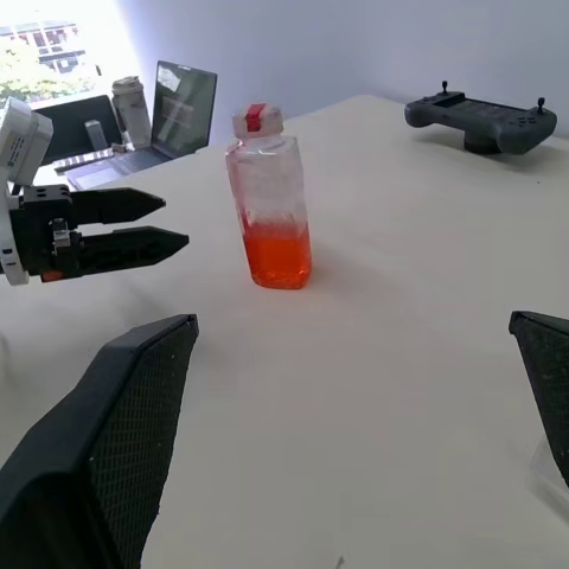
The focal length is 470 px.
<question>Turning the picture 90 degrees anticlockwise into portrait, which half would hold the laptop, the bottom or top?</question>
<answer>bottom</answer>
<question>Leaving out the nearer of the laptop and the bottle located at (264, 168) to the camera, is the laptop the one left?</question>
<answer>yes</answer>
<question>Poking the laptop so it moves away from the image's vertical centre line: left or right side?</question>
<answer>right</answer>
